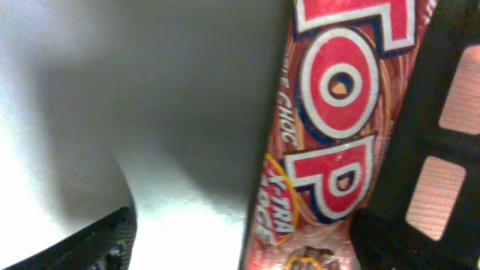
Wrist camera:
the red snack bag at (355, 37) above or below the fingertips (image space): Above.
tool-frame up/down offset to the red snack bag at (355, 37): Up 2.6 inches.
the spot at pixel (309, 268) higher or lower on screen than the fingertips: Lower.
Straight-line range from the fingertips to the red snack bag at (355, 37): 3.0 inches.
